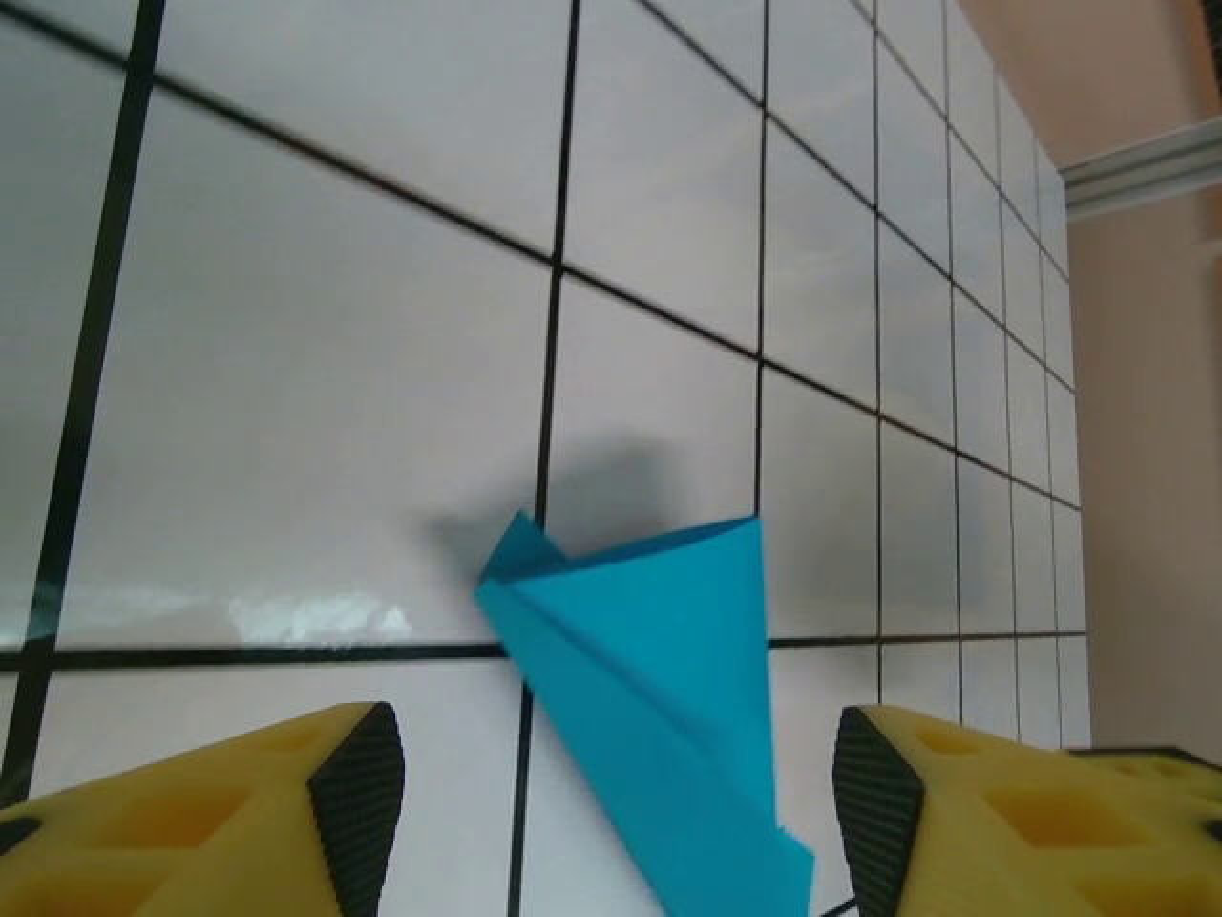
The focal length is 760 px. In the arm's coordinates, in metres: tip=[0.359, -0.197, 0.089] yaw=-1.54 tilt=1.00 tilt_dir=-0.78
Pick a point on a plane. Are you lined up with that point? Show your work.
Plane: pixel (659, 707)
Spot straight below the gripper: (314, 682)
Error right in the image ≈ 0.076 m
Error up in the image ≈ -0.011 m
Image right, in the arm's axes = (cos(yaw), sin(yaw)) = (cos(-1.54), sin(-1.54)) = (0.031, -1.000)
Image up, in the arm's axes = (-sin(yaw), cos(yaw)) = (1.000, 0.031)
Move = error right × image right + error up × image up = 0.076 × (0.031, -1.000) + (-0.011) × (1.000, 0.031) = (-0.009, -0.076) m
New position = tip + move = (0.359, -0.197) + (-0.009, -0.076) = (0.350, -0.273) m
Distance to move = √((-0.009)² + (-0.076)²) = 0.077 m
Lined up (within 0.02 m)? 0.077 ≥ 0.02, so no
